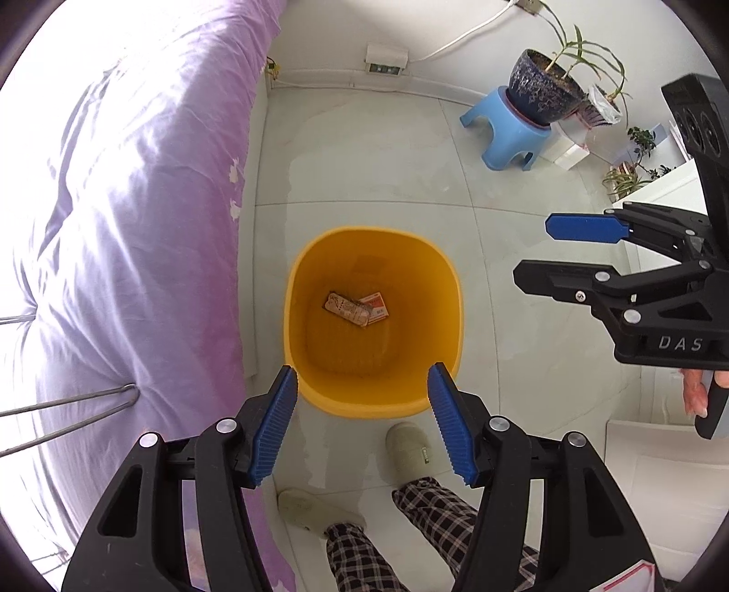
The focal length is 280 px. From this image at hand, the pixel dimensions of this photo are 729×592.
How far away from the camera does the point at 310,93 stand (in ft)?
2.596

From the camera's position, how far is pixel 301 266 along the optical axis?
1.038 feet

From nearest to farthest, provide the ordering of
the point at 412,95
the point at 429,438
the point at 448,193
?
the point at 429,438
the point at 448,193
the point at 412,95

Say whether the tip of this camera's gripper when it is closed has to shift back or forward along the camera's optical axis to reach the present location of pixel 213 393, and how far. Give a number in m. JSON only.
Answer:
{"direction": "forward", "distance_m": 0.090}

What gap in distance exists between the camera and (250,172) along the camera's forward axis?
0.615 m

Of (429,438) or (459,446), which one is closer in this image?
(459,446)

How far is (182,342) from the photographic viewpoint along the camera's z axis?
0.201 m

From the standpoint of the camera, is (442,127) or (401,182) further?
(442,127)

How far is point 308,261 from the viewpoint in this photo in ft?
1.091

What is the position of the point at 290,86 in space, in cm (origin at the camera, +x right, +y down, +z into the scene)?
(-26.3, -77.6, 77.8)

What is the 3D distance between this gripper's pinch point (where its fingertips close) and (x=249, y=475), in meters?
0.080

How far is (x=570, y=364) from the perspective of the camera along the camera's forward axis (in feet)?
2.560

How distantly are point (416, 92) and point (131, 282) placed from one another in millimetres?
1120

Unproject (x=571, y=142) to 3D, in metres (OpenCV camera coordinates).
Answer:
(0.872, -0.659, 0.787)

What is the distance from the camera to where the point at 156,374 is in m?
0.177

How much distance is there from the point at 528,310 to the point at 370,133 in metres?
0.762

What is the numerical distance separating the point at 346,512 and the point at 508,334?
0.682m

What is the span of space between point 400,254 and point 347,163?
1.694 ft

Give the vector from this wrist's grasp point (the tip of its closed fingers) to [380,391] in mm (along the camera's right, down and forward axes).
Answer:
(25, 97, 256)

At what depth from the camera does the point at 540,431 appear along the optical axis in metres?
0.720

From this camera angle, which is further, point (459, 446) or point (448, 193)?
point (448, 193)

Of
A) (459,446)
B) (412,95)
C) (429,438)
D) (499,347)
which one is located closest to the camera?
(459,446)

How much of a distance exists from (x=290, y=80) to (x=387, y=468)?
127.2 cm

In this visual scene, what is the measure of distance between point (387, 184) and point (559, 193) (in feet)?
2.585

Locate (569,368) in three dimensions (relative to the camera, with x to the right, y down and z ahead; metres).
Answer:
(0.733, 0.243, 0.777)

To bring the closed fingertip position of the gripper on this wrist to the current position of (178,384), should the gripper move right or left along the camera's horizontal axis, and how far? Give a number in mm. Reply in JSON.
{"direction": "left", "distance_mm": 154}

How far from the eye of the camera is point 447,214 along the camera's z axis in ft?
2.564
